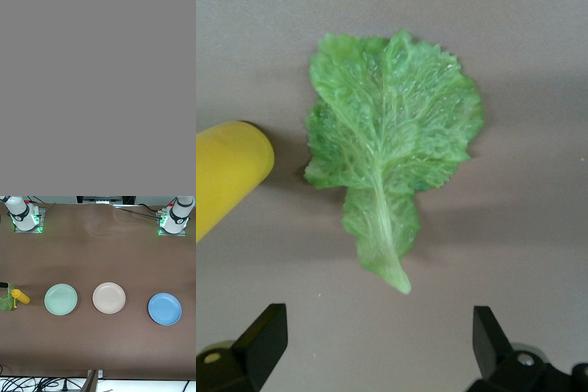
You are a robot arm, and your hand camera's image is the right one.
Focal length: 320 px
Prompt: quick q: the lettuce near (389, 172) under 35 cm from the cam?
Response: yes

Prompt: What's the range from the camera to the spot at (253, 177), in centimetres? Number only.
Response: 21.0

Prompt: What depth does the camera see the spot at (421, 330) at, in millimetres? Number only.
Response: 303

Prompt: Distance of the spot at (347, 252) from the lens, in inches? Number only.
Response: 10.7

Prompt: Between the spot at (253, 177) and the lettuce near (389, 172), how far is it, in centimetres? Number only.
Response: 8.9

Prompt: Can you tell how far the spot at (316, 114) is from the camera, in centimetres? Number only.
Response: 22.3

